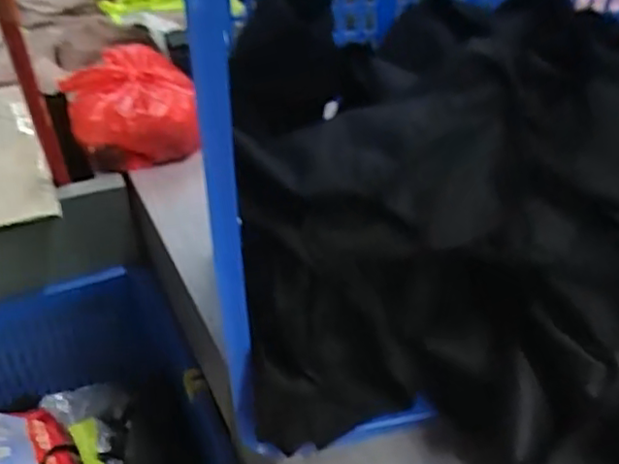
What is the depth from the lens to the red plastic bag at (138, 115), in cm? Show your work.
Edge pixels: (59, 87), (194, 87)
Actual size across the line of sight ≈ 20.1 cm
Apparent size = 194 - 59 = 135 px
Focal length ≈ 640 px
Depth = focal length * actual size / apparent size = 640 * 20.1 / 135 = 95.3 cm
